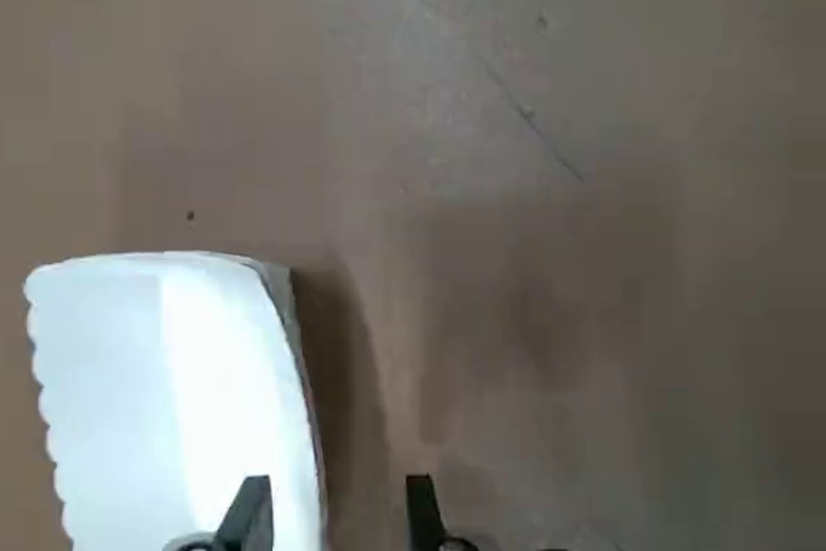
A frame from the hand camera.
Could you tell me how far to the left or right the white box seen at <170, 401> is from the fingers? Answer: 1.9 inches left
